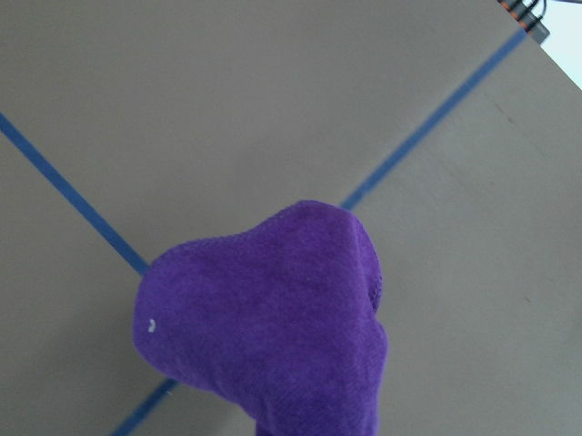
- Which is nearest the camera out of point (145, 414) and point (444, 208)?
- The closer one is point (145, 414).
- Let me know the depth of point (37, 203).
- Around 327 mm.
- I need to know: is point (56, 36) over 200 mm from the camera?
- Yes.
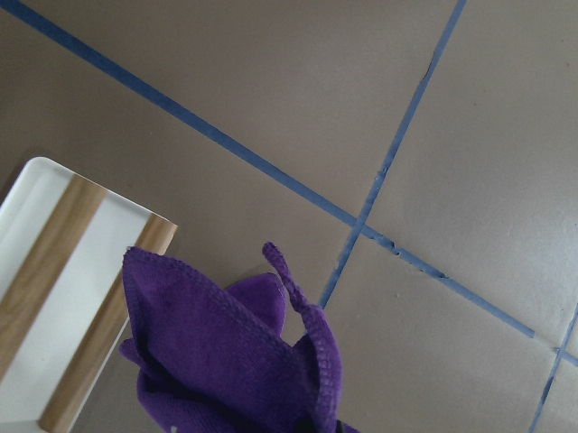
- Which is nearest the camera out of point (66, 142) and point (348, 398)?
- The closer one is point (66, 142).
- Let me know the depth of point (159, 115).
- Around 322 mm.
- I need to know: is point (313, 244) over 600 mm from the camera?
- No.
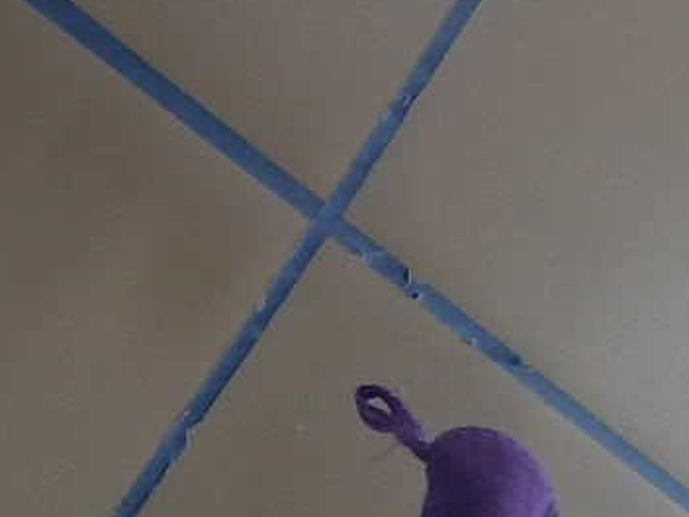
- Which is nearest the camera out of point (394, 38) and point (570, 392)?
- The closer one is point (394, 38).
- Let me know the depth of point (171, 328).
- Around 360 mm.
- I need to know: is point (10, 46) over 400 mm from the camera?
- No.
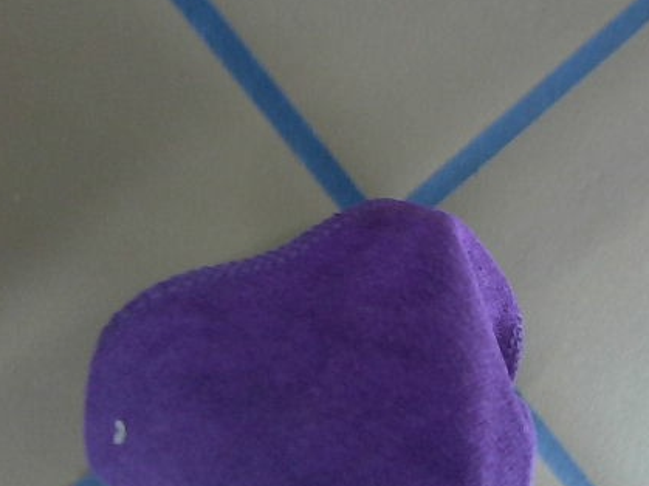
- Which is nearest the camera out of point (309, 406) and point (107, 370)?
- The closer one is point (309, 406).
- Let me know the depth of point (250, 59).
- Around 249 mm.
- I need to know: is point (44, 135) over 400 mm from the camera?
- No.
